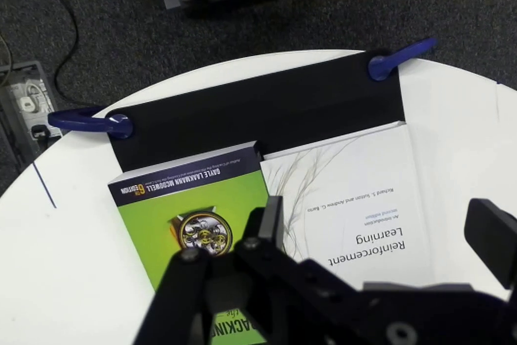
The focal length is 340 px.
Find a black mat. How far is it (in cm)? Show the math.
Location: (253, 113)
Edges: (113, 148), (398, 83)
Span in the image = √((398 − 113)² + (148 − 83)²) = 292 px
True span ≈ 37.1 cm
Depth = focal length × true span / span in the image = 340 × 37.1 / 292 = 43.2 cm
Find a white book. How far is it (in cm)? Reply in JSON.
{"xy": [351, 197], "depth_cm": 41.6}
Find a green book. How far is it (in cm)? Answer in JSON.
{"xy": [149, 221], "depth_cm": 40.4}
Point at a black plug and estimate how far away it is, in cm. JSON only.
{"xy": [41, 131], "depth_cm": 118.0}
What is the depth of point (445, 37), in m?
1.12
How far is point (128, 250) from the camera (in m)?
0.47
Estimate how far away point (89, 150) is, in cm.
43.2
